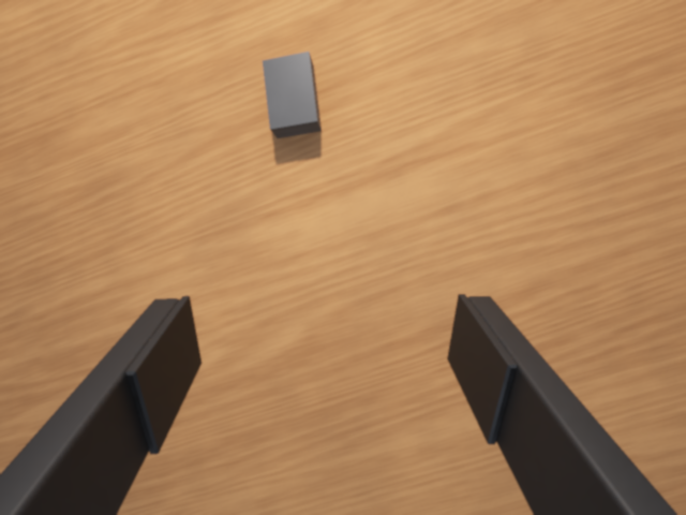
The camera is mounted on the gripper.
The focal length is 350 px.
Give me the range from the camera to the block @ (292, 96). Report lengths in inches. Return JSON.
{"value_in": 8.1}
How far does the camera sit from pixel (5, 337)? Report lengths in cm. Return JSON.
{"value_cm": 23.7}
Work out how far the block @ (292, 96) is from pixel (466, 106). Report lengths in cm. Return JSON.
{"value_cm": 10.5}
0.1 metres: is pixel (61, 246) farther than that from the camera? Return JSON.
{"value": true}
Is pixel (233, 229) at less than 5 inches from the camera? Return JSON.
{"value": false}
